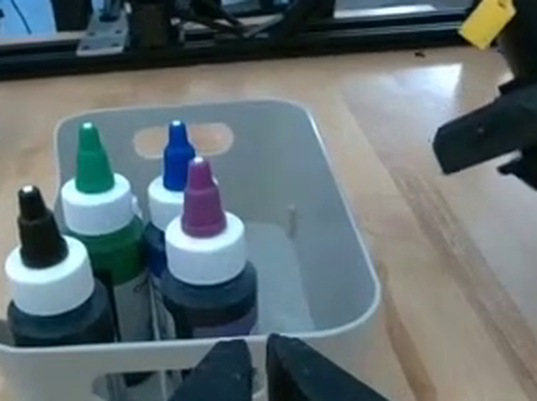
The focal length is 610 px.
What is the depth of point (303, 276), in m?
0.341
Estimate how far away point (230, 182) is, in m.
0.375
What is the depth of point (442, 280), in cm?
34.5
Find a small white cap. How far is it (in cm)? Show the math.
Location: (49, 289)
Endpoints: (11, 287), (91, 269)
Span in the image = √((91 - 11)² + (287 - 269)²) = 82 px
Real span ≈ 2.7 cm
Distance = focal length · real span / span in the image = 610 · 2.7 / 82 = 20.1 cm
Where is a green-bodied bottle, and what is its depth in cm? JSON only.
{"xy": [104, 223], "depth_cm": 24.0}
